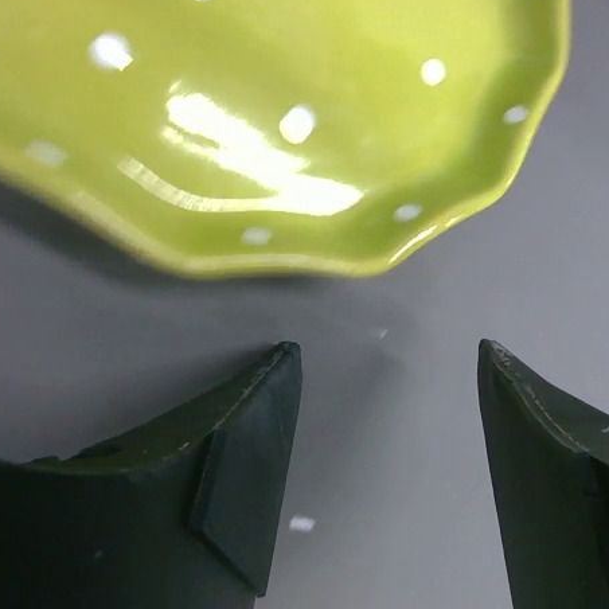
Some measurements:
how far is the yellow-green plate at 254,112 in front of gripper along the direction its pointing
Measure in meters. approximately 0.046 m
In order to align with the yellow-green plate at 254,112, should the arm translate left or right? left
